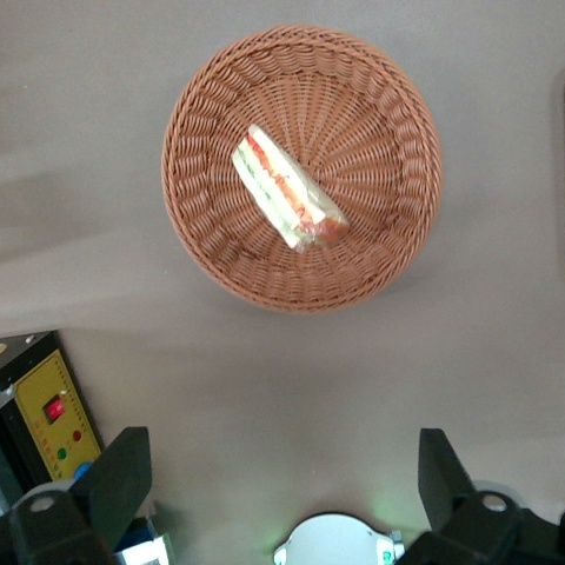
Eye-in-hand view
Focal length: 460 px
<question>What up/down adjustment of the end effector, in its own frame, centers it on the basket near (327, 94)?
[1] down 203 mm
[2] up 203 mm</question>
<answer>2</answer>
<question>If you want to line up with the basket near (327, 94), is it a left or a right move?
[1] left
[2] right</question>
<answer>2</answer>
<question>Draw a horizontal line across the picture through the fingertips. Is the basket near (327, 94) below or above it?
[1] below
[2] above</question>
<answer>2</answer>
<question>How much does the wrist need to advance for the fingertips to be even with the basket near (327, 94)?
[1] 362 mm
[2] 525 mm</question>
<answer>1</answer>
